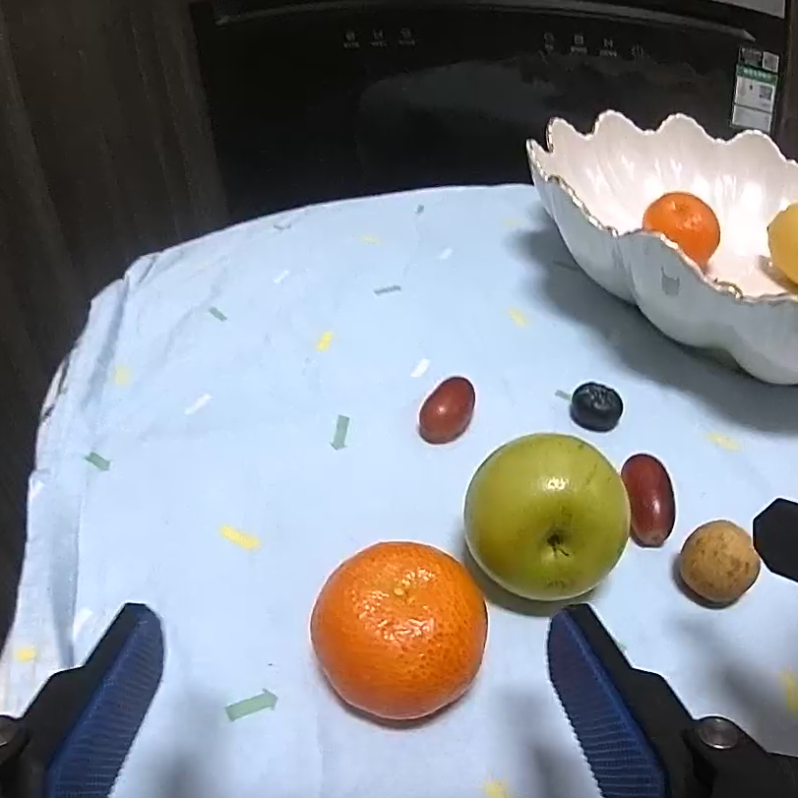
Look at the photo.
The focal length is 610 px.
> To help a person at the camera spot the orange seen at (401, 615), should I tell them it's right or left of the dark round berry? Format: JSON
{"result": "left"}
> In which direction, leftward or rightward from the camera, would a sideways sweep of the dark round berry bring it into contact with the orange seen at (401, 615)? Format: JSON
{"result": "leftward"}
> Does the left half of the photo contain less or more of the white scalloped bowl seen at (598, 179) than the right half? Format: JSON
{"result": "less"}
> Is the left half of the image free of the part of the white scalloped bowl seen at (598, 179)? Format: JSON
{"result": "yes"}
